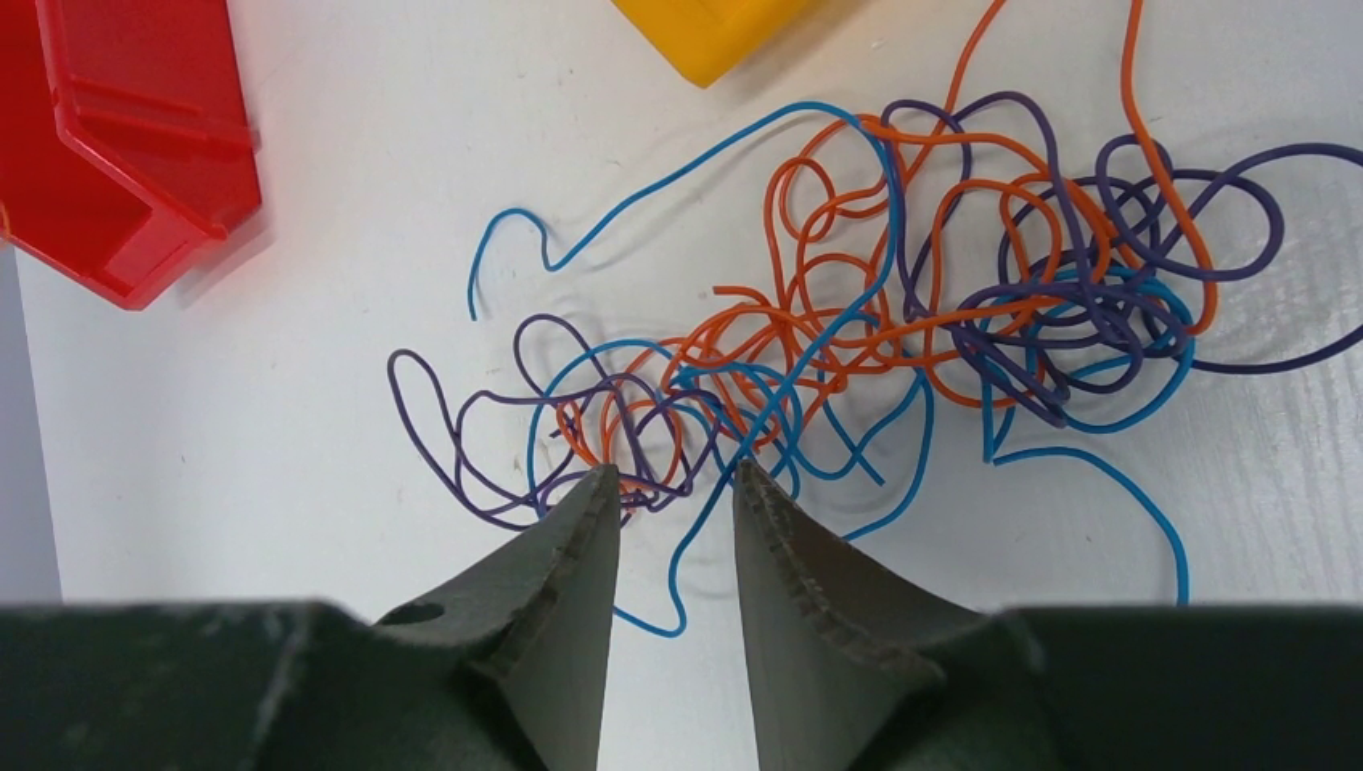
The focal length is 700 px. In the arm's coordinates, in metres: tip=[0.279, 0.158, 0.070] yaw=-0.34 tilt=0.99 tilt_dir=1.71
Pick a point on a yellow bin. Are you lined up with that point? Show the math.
Yellow bin: pixel (708, 47)
Going straight down, the gripper lands at: (793, 447)
Gap right in the image ≈ -0.007 m
Gap up in the image ≈ 0.100 m
Image right, in the arm's axes = (cos(yaw), sin(yaw)) = (cos(-0.34), sin(-0.34)) = (0.943, -0.333)
Image up, in the arm's axes = (-sin(yaw), cos(yaw)) = (0.333, 0.943)
Move = gap right × image right + gap up × image up = -0.007 × (0.943, -0.333) + 0.100 × (0.333, 0.943) = (0.027, 0.097) m
Goal = tip + move = (0.279, 0.158) + (0.027, 0.097) = (0.306, 0.255) m
Length of the move = √(0.027² + 0.097²) = 0.101 m
Lined up (within 0.02 m)? 0.101 ≥ 0.02, so no
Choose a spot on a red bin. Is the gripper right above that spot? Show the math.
Red bin: pixel (129, 185)
Going straight down, the gripper lands at: (793, 447)
Gap right in the image ≈ -0.291 m
Gap up in the image ≈ 0.103 m
Image right, in the arm's axes = (cos(yaw), sin(yaw)) = (cos(-0.34), sin(-0.34)) = (0.943, -0.333)
Image up, in the arm's axes = (-sin(yaw), cos(yaw)) = (0.333, 0.943)
Move = gap right × image right + gap up × image up = -0.291 × (0.943, -0.333) + 0.103 × (0.333, 0.943) = (-0.240, 0.194) m
Goal = tip + move = (0.279, 0.158) + (-0.240, 0.194) = (0.039, 0.352) m
Length of the move = √((-0.240)² + 0.194²) = 0.309 m
Lined up (within 0.02 m)? 0.309 ≥ 0.02, so no
